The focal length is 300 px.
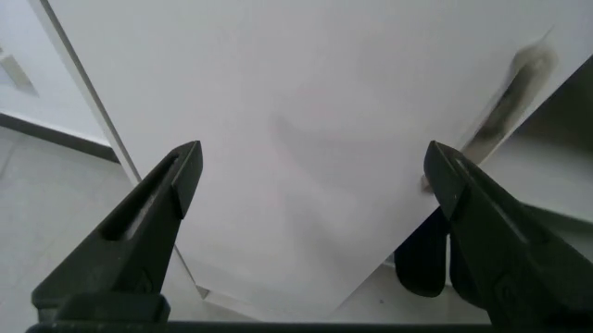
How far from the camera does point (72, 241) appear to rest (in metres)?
0.646

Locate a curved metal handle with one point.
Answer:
(505, 102)
